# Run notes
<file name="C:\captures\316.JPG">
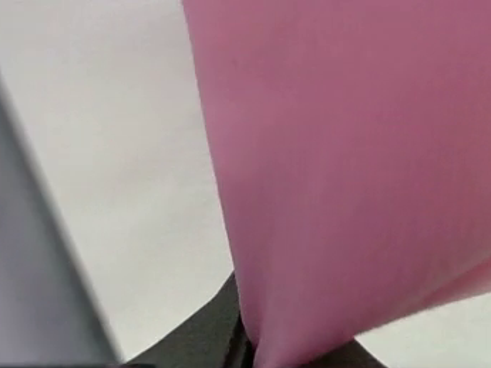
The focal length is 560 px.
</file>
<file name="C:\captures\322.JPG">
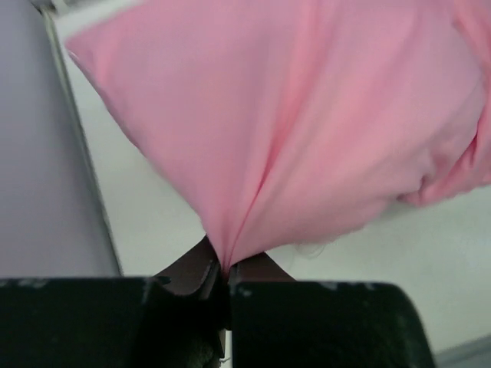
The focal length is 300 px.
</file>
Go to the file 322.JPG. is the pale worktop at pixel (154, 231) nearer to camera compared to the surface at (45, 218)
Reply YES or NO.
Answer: NO.
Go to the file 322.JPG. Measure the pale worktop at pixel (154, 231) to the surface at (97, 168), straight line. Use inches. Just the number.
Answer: 5.2
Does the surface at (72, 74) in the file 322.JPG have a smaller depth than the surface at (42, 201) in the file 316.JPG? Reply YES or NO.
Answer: NO.
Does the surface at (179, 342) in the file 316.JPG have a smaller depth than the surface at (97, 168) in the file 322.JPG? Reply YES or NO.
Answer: YES.
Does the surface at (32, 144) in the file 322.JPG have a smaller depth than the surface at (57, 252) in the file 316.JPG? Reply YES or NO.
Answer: NO.
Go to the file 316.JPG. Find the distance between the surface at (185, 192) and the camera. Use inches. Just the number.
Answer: 9.9
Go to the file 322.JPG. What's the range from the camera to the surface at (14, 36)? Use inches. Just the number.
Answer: 16.2
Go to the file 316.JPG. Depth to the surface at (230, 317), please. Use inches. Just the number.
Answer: 3.9
